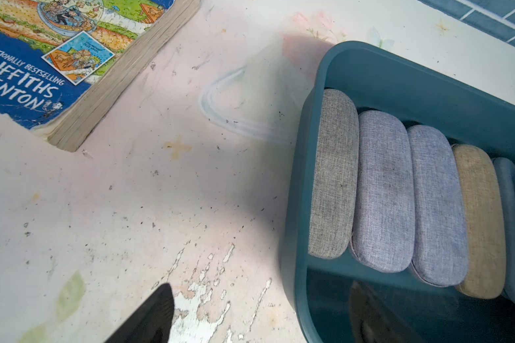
Give the straight-line distance between the dark teal storage box at [388, 84] and the tool tip. I need it in centimetres. 23.2 cm
